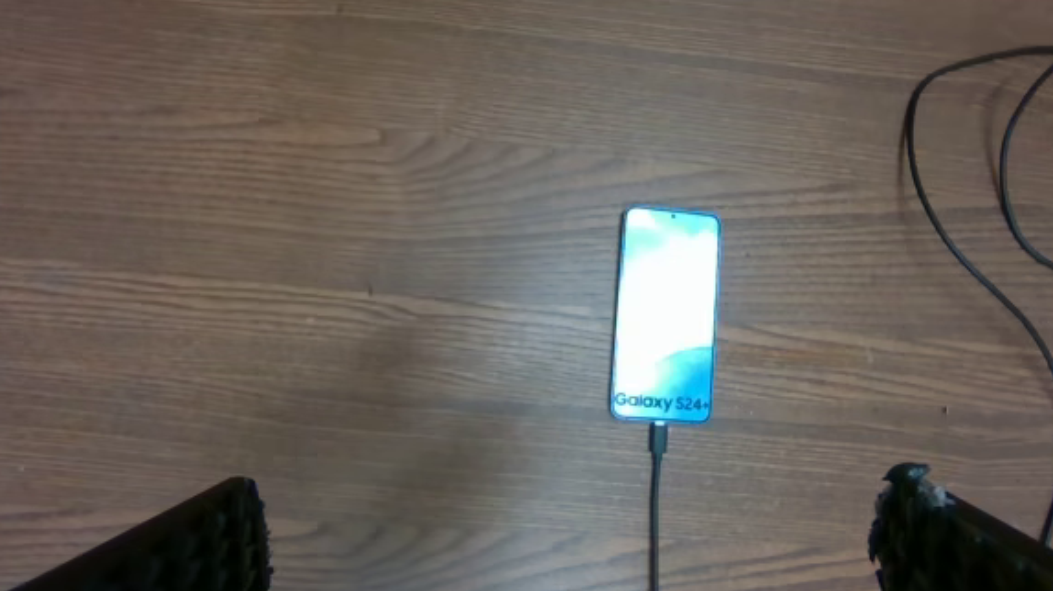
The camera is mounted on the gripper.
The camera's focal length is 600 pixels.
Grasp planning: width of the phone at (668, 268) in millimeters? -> About 75 millimeters
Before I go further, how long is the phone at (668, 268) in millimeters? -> About 157 millimeters
